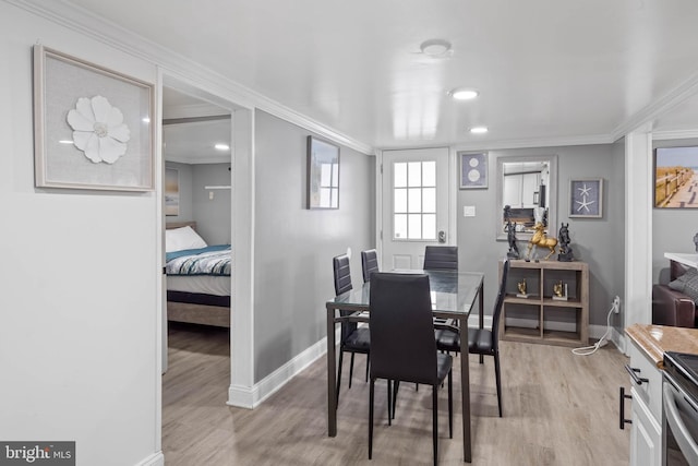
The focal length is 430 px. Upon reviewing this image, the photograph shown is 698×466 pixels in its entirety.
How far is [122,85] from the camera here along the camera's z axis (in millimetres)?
1922

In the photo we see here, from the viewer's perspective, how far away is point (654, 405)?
1375 mm

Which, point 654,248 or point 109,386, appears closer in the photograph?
point 109,386

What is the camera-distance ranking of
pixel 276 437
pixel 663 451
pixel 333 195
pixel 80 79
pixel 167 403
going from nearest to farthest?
pixel 663 451
pixel 80 79
pixel 276 437
pixel 167 403
pixel 333 195

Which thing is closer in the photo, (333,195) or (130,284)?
(130,284)

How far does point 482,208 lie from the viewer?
5.00 metres

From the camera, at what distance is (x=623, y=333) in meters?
4.18

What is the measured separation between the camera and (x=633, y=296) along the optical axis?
399 centimetres

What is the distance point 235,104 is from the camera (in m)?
2.76

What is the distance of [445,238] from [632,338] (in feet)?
11.6

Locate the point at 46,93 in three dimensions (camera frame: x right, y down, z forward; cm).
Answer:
(-114, -53, 161)

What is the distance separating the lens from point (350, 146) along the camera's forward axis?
4711mm

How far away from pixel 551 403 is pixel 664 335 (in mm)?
1711

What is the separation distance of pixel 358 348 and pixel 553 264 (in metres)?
2.62

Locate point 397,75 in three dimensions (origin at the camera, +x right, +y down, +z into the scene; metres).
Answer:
(0.28, -0.91, 2.48)

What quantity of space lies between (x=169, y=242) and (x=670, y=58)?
575cm

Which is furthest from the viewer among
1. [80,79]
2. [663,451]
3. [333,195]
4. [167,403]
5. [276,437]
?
[333,195]

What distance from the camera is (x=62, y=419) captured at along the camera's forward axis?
171 cm

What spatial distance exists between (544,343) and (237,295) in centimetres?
321

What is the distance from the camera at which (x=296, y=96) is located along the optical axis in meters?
2.97

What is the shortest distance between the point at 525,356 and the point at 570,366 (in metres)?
0.40

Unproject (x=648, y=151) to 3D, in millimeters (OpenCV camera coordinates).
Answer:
(2733, -747, 3904)

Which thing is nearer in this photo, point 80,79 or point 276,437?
point 80,79
